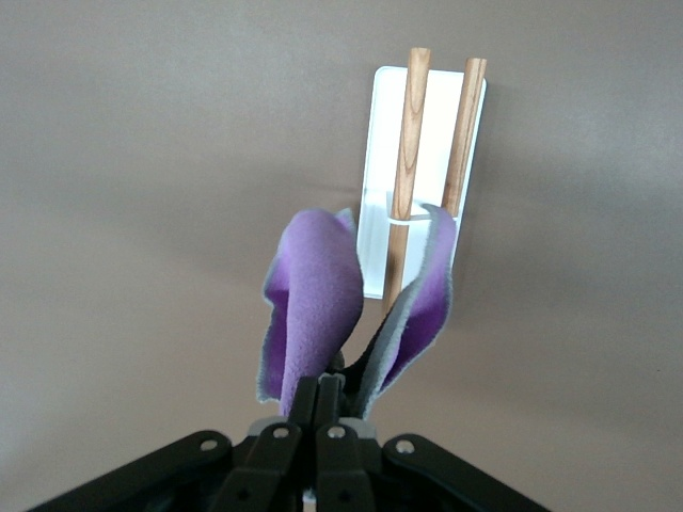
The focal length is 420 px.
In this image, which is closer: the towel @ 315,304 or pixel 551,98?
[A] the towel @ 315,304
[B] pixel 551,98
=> A
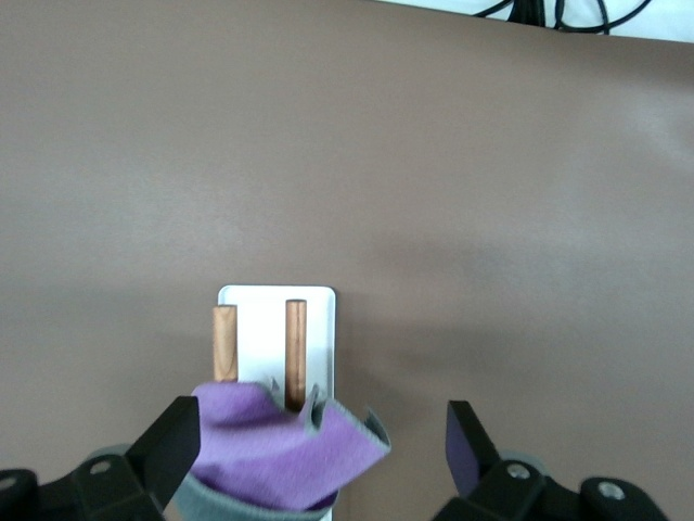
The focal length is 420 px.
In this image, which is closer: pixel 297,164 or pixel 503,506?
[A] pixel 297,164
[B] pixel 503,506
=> B
